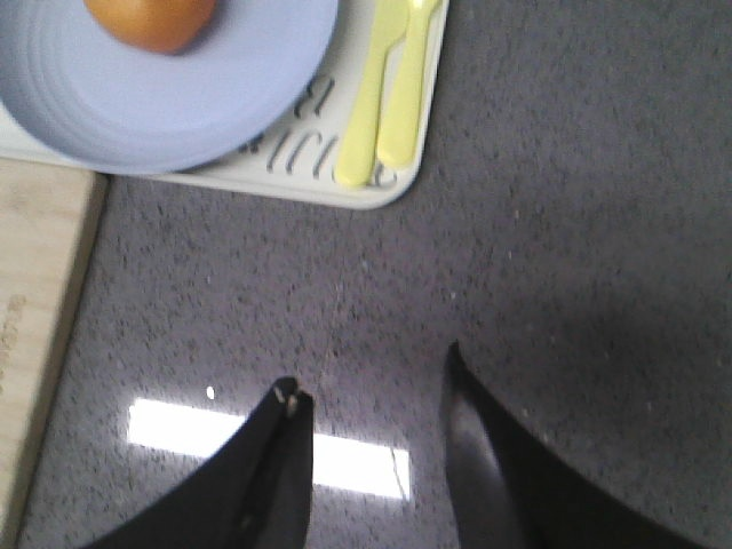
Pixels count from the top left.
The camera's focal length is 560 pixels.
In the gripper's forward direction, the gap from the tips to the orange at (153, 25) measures 9.6in.
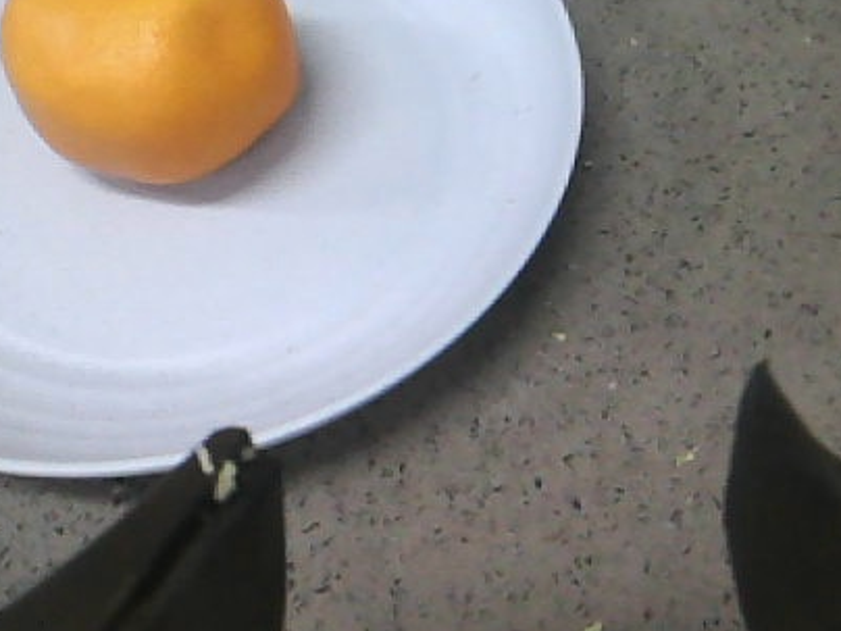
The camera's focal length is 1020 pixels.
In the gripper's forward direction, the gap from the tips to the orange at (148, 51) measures 5.8in.
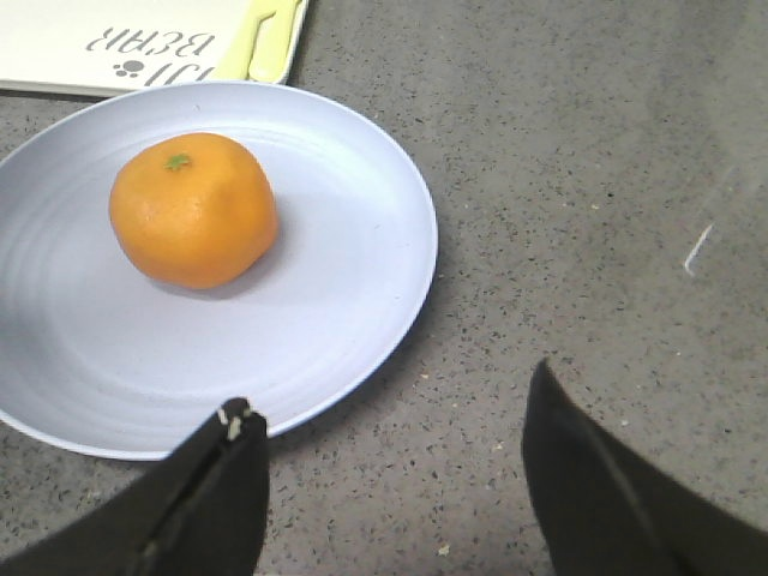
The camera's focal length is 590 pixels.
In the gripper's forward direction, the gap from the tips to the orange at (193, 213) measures 5.8in.
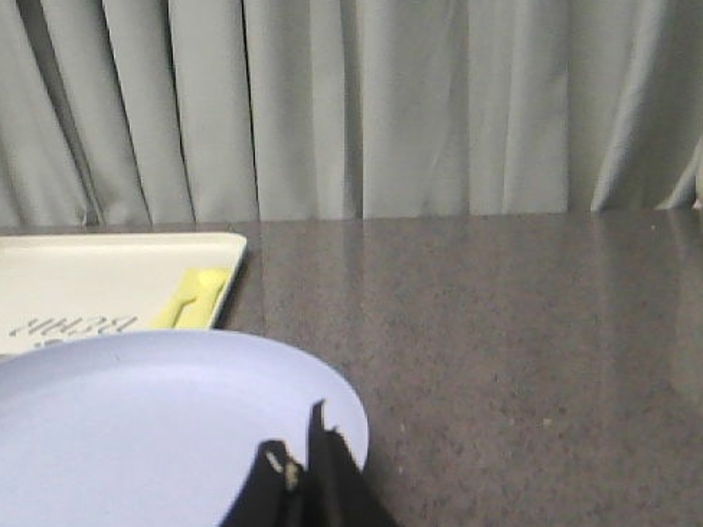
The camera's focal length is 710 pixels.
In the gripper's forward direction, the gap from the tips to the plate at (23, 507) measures 6.4in.
